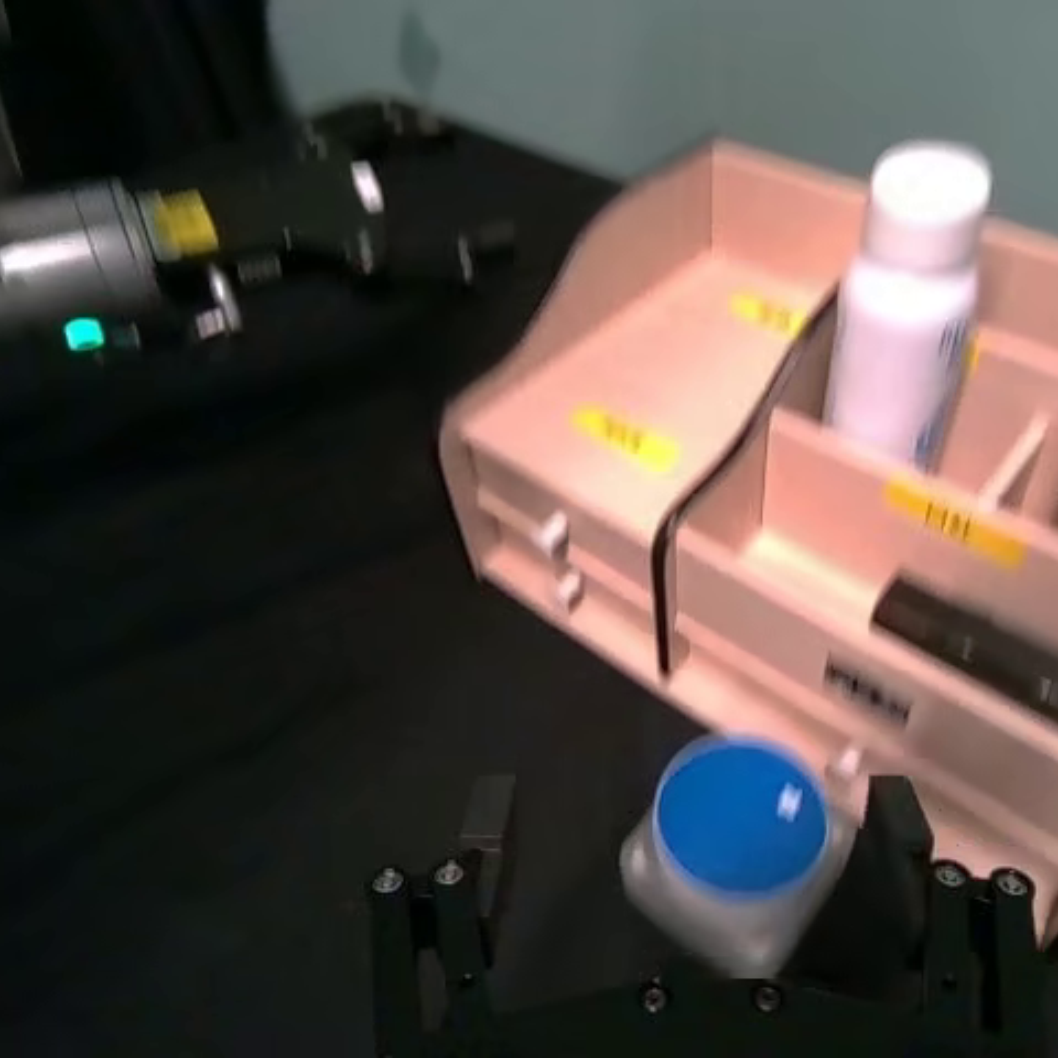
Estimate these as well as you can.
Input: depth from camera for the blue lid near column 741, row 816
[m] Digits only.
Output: 0.26
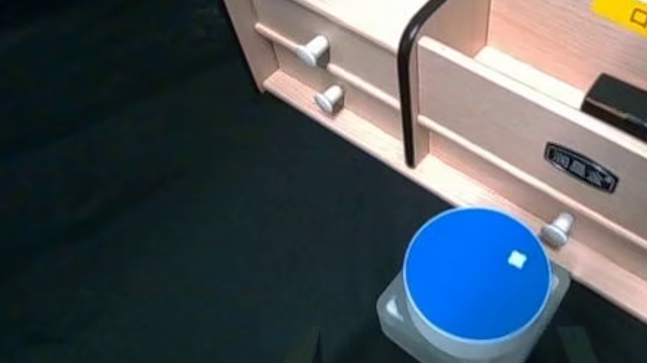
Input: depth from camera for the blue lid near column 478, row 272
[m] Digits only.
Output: 0.21
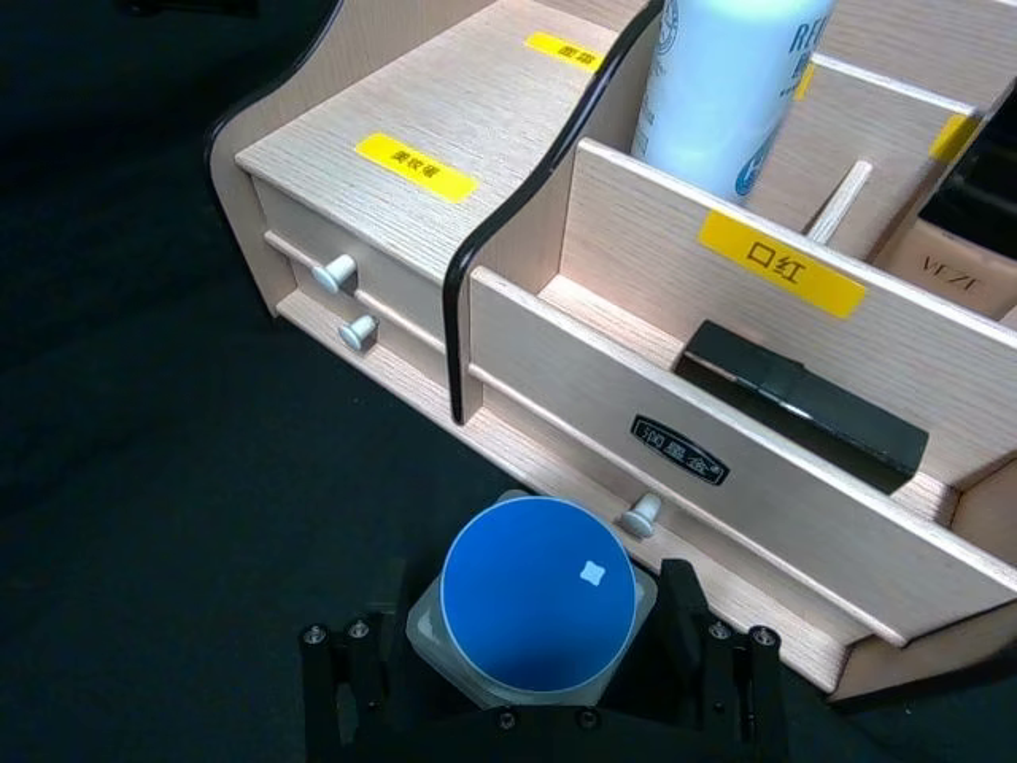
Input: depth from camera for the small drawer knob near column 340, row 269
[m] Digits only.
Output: 0.23
